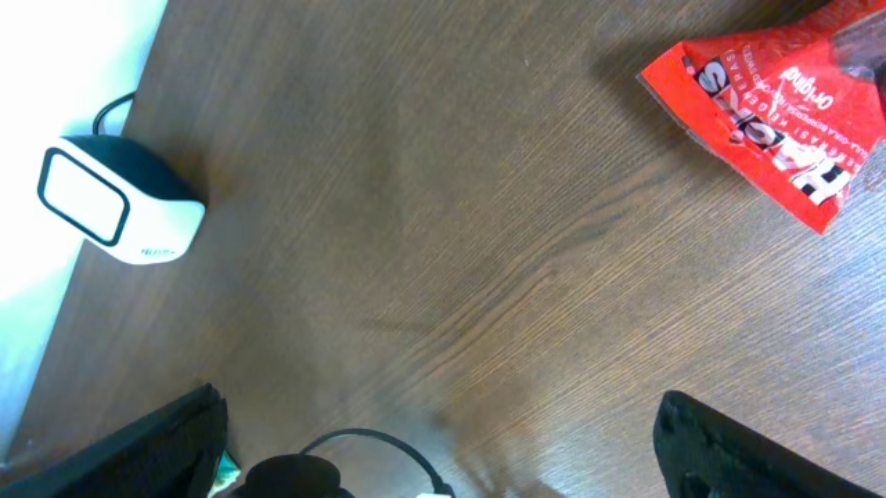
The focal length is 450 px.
Q: how much further does the gripper need to advance to be level with the red snack bag located at column 770, row 91
[mm] Just the number.
A: 149
Q: The gripper should point straight at the red snack bag located at column 770, row 91. How far must it move in each in-plane direction? [mm] Just the number. Count left and up as positive.
A: [-154, 51]
